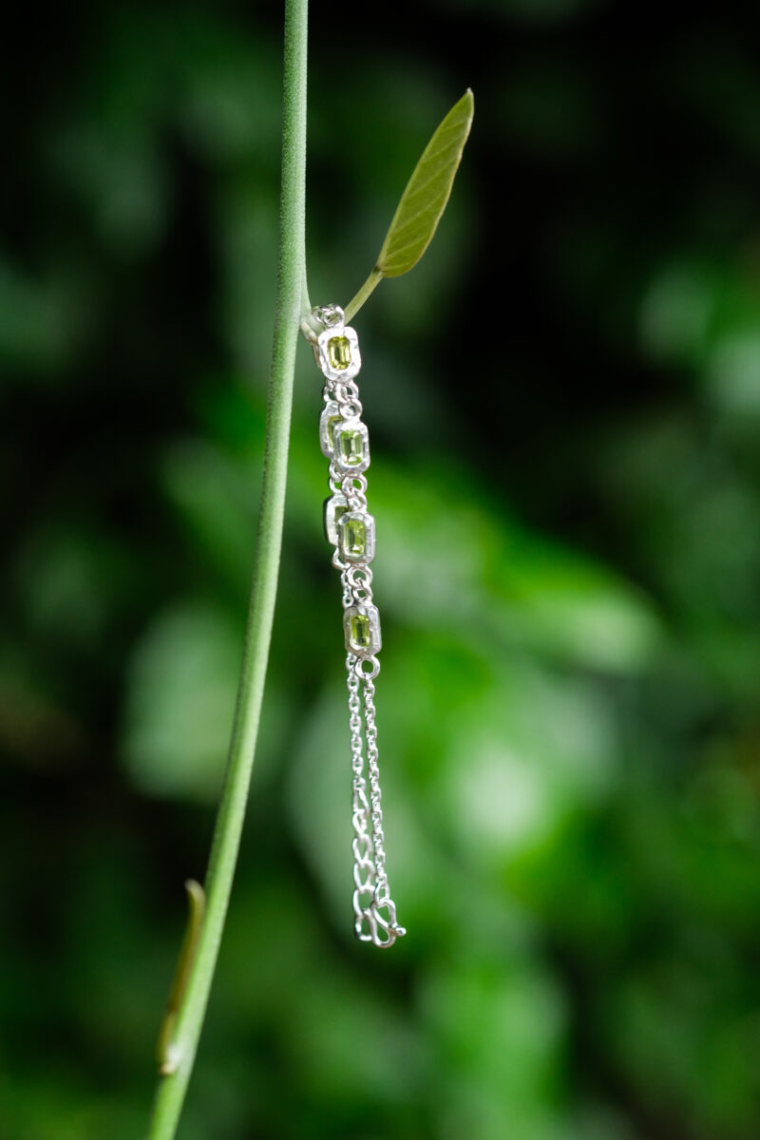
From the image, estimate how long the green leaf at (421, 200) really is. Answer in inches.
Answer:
1.4 inches.
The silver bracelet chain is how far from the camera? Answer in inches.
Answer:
9.9 inches.
